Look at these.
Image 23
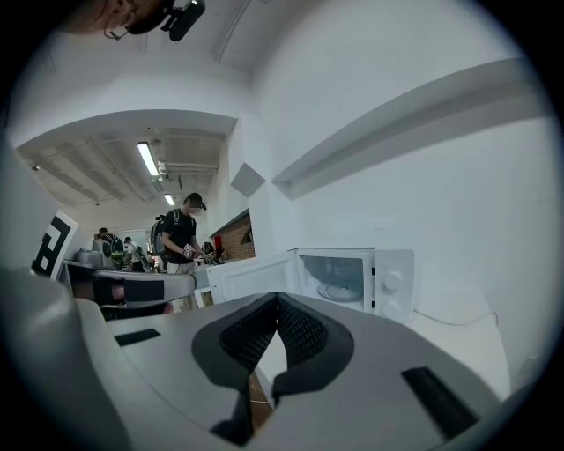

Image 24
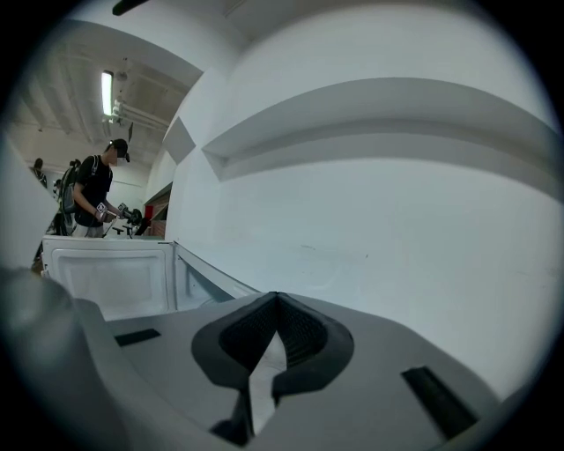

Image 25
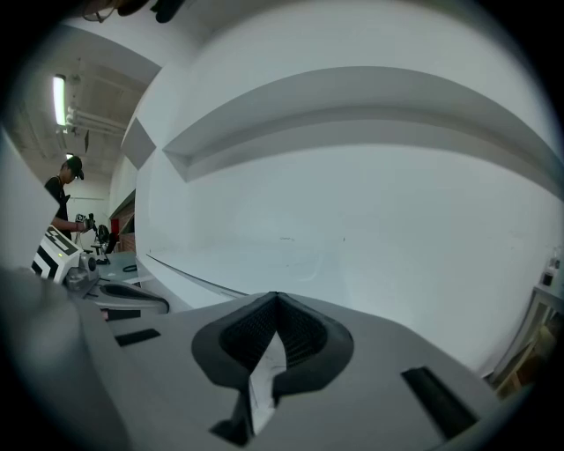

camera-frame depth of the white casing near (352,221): 14 inches
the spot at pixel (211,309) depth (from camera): 3 inches
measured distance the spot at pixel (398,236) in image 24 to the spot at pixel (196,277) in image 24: 24 inches
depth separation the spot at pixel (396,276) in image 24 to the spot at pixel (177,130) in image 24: 11 inches
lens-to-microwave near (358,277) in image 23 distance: 22 inches
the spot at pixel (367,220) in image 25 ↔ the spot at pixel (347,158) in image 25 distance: 8 inches
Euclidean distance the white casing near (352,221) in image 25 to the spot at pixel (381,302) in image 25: 11 inches
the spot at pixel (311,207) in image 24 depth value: 17 inches
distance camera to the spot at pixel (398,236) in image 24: 11 inches
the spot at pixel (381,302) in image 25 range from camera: 13 inches
